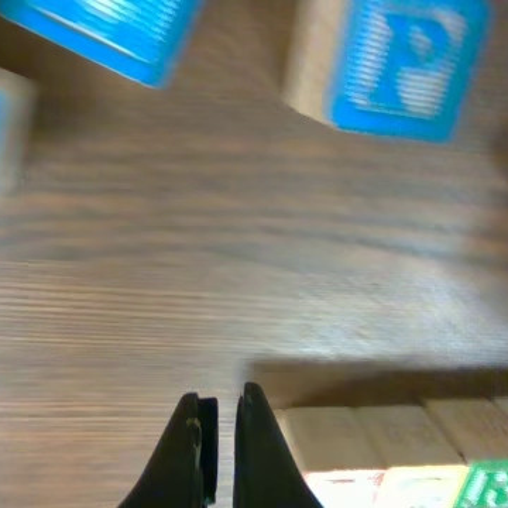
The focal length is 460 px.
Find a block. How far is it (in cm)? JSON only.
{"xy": [383, 51], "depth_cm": 9.7}
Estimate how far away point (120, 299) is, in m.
0.148
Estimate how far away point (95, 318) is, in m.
0.150
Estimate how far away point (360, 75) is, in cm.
9.8
